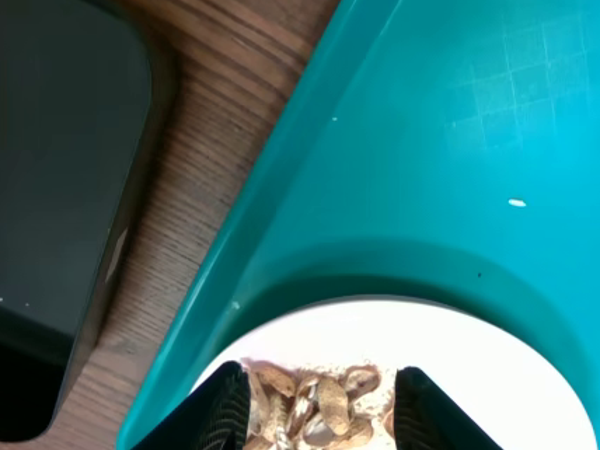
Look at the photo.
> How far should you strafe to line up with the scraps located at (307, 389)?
6 mm left
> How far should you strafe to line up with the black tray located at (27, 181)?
125 mm left
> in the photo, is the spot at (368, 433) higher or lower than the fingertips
lower
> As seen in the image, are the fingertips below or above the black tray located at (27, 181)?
below
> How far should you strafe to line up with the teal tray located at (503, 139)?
68 mm right
